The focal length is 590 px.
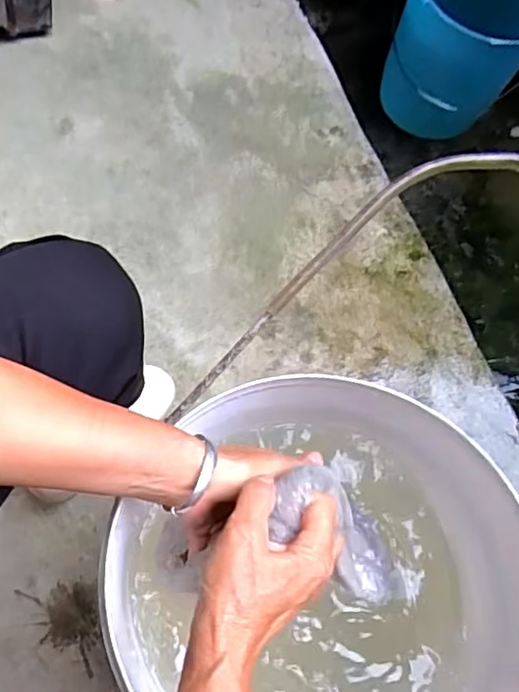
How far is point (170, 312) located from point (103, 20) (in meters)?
0.602

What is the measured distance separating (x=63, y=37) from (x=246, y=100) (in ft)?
1.140

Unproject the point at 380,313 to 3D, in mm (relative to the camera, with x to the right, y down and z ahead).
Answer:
(177, -42, 925)

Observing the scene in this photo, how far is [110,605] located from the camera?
15.13 inches

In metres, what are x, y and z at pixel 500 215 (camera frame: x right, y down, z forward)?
(0.483, -0.256, 1.315)

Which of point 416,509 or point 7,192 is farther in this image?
point 7,192

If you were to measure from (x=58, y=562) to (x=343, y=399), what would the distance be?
1.497 feet

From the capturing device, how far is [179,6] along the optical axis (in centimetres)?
113.5

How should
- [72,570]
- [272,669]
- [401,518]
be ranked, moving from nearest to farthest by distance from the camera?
[272,669] < [401,518] < [72,570]

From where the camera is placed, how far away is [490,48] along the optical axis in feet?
3.948

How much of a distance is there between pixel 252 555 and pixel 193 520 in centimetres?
8.9

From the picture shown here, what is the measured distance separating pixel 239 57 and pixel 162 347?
61.1 cm

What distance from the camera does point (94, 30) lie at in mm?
1099

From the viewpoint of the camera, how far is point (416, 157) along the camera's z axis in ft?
4.675

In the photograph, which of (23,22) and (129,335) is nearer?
(129,335)

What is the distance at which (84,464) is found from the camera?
0.328 meters

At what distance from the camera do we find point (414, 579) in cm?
49.8

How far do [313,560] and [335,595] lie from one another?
0.531 ft

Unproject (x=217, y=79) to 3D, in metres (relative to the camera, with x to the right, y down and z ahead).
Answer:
(-0.083, -0.469, 1.115)

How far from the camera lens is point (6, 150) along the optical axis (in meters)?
0.910

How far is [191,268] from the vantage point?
91.7 cm

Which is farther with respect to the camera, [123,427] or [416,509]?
[416,509]

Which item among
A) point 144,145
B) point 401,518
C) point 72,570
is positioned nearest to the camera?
point 401,518
